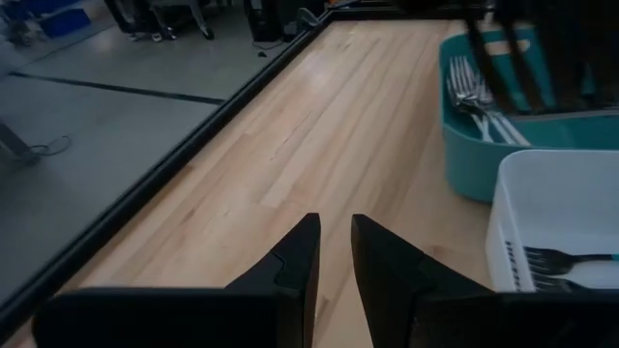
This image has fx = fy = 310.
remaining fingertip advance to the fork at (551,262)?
4.1 in
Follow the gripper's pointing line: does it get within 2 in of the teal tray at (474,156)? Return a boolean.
False
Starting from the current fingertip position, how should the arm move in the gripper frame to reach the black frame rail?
Left: 10.2 in, down: 5.4 in, forward: 5.5 in
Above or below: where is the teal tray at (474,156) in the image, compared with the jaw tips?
Above
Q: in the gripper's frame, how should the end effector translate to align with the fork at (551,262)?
Right: 6.8 in, down: 3.4 in
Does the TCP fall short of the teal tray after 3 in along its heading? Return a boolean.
True
